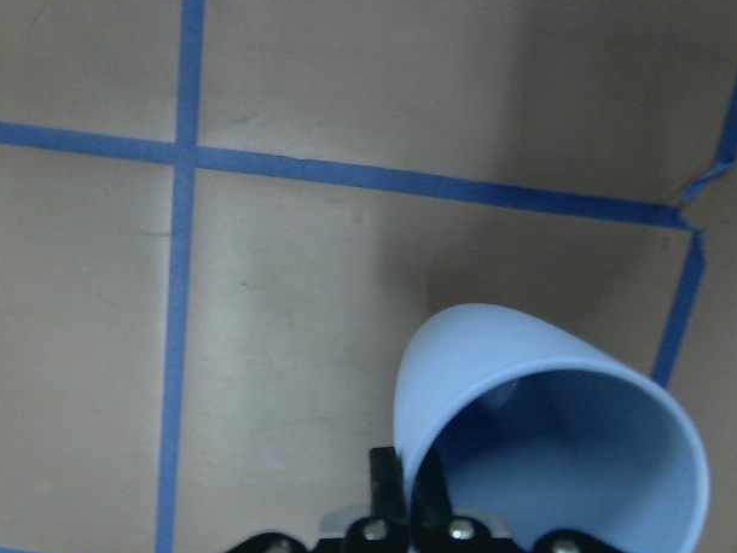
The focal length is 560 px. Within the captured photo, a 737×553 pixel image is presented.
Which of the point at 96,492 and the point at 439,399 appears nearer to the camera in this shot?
the point at 439,399

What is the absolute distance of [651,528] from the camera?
0.518ft

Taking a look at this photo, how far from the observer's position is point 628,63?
23.7 centimetres

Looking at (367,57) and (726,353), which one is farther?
(726,353)

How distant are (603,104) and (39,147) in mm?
255

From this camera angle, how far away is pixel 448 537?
0.111 meters

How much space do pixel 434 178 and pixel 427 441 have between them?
13.9cm

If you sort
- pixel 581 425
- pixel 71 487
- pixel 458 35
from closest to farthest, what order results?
pixel 581 425
pixel 458 35
pixel 71 487

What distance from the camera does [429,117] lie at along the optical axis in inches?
9.71

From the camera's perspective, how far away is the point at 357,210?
0.259 metres

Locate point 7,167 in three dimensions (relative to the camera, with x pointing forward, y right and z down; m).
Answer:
(0.260, -0.169, -0.051)

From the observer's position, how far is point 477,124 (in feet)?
0.809

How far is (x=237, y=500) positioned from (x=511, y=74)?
0.255 m

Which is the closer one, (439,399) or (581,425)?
(439,399)

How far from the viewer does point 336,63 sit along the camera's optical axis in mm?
243

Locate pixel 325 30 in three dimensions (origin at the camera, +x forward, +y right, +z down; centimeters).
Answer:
(23.9, -1.8, -10.6)

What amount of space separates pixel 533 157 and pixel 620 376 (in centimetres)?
11.9

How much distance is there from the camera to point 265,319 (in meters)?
0.275

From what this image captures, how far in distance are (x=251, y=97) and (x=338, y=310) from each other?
10.6 cm

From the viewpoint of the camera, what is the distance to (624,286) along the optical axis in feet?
0.862

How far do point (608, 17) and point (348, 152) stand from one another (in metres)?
0.123

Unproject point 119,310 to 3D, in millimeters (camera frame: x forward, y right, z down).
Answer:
(277, -124, 17)

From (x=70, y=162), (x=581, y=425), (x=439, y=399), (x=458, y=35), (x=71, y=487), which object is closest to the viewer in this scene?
(x=439, y=399)
